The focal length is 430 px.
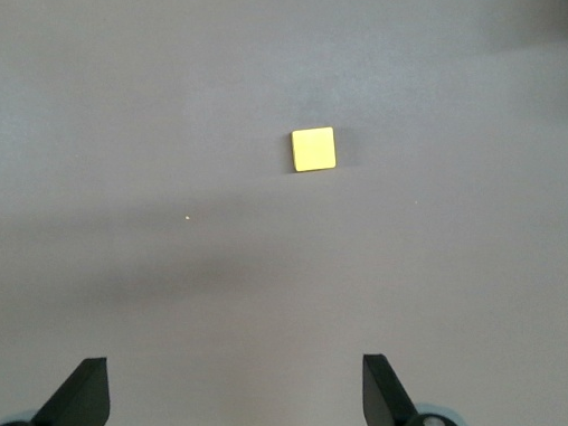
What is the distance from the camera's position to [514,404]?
2.104ft

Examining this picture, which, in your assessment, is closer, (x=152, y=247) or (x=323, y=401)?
(x=152, y=247)

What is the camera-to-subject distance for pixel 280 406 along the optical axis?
0.640m

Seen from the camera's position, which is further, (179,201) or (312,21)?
(179,201)

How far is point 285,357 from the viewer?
62.6 centimetres

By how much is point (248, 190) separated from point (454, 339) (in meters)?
0.358

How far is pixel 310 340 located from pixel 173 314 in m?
0.198

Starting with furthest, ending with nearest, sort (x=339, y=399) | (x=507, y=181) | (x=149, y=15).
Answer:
(x=339, y=399) → (x=507, y=181) → (x=149, y=15)

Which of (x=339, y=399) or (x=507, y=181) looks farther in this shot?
(x=339, y=399)

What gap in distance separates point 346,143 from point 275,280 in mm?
209

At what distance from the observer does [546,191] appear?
1.923 feet

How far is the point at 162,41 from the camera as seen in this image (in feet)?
1.794

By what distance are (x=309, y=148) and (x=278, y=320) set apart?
0.250 meters

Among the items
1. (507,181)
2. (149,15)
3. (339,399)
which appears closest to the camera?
(149,15)

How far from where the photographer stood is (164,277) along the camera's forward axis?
1.981ft

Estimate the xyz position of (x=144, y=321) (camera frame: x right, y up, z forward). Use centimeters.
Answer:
(-20.1, -15.6, 61.5)

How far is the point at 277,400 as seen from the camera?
0.639 meters

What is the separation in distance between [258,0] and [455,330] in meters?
0.519

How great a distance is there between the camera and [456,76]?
1.832 feet

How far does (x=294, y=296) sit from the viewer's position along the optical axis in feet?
2.002

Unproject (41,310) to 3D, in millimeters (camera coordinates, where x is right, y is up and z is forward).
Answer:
(-352, -141, 611)

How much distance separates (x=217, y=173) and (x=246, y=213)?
6.6 cm

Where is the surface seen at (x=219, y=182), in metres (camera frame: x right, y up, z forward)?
(-0.087, 0.041, 0.581)
